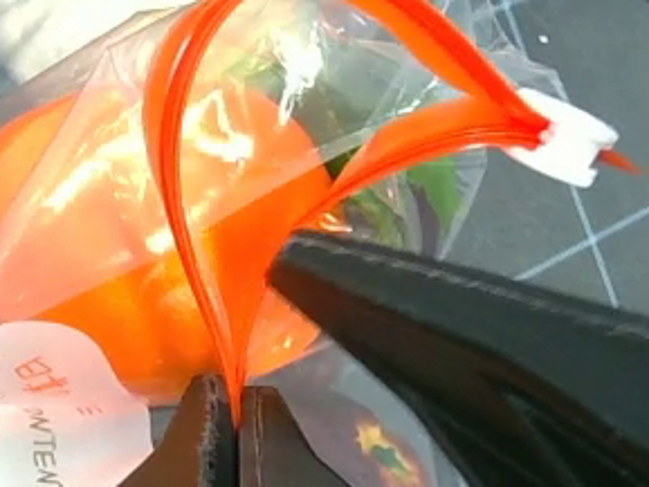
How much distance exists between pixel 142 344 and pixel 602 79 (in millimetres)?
316

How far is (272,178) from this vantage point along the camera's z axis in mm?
142

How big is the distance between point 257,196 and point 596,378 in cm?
6.6

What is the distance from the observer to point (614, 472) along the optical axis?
3.75 inches

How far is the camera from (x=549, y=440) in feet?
0.34

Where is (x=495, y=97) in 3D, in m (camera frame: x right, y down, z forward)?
(0.026, -0.022, 0.138)

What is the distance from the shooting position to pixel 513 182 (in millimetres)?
381

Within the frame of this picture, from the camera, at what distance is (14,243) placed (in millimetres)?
147

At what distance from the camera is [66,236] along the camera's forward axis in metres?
0.15

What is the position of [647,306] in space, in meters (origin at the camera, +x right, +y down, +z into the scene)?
(0.145, 0.029, 0.409)

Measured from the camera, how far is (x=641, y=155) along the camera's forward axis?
413 mm

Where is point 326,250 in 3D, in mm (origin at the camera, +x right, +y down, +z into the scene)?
(0, 1, 118)

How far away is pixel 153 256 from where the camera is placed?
145mm

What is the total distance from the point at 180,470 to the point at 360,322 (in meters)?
0.03

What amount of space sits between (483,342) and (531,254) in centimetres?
29.0

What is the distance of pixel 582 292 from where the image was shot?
1.287 ft
